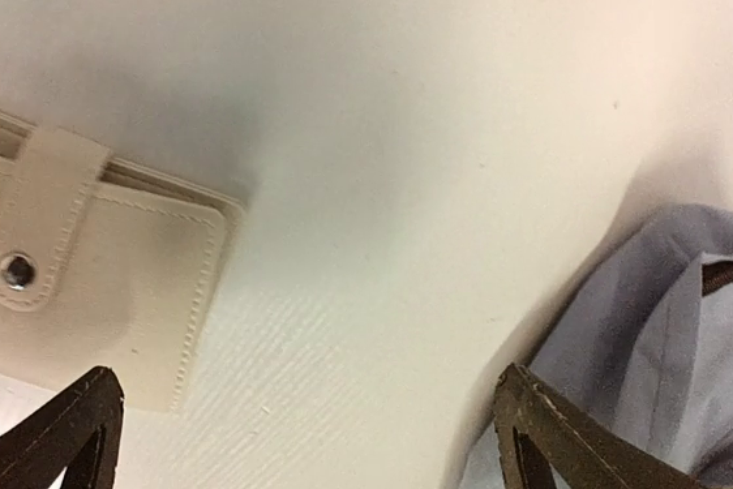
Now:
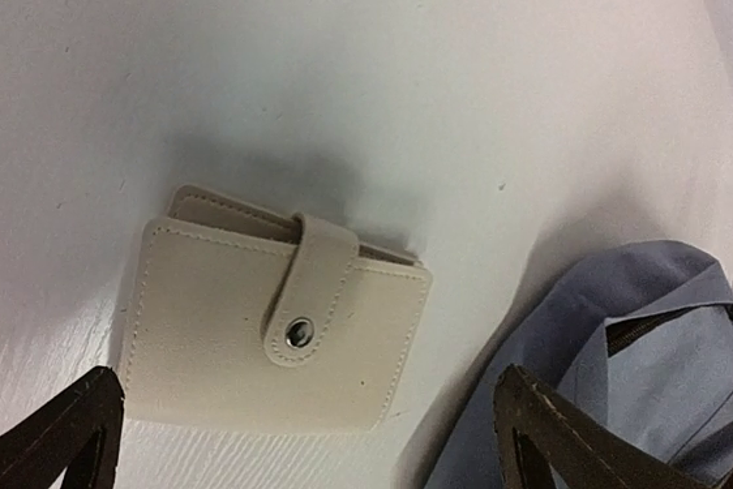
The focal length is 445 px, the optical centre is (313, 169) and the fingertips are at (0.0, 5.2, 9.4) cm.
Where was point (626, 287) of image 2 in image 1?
[709, 242]
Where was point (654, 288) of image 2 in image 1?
out of view
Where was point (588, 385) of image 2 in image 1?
[677, 326]
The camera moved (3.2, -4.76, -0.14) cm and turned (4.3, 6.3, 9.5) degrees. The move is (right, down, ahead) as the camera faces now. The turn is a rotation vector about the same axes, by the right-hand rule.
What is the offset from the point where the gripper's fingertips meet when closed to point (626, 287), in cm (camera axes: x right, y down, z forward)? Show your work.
Match in image 1: (709, 242)
Lens distortion: too large to triangulate
Depth by eye ≈ 19.5 cm
Right of the camera ≈ 17.0 cm
Down from the camera ≈ 6.4 cm
From the fingertips = (right, down, depth) - fingertips = (17.0, 6.4, 19.5) - (0.0, 5.2, 9.4) = (17.0, 1.2, 10.1) cm
Would closing now pinch that exact spot? no
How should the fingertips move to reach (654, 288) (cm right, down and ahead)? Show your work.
Match in image 1: out of view, so can't triangulate
Depth by eye ≈ 19.0 cm
Right of the camera ≈ 18.8 cm
Down from the camera ≈ 6.6 cm
From the fingertips = (right, down, depth) - fingertips = (18.8, 6.6, 19.0) - (0.0, 5.2, 9.4) = (18.8, 1.4, 9.6) cm
Would closing now pinch that exact spot? no
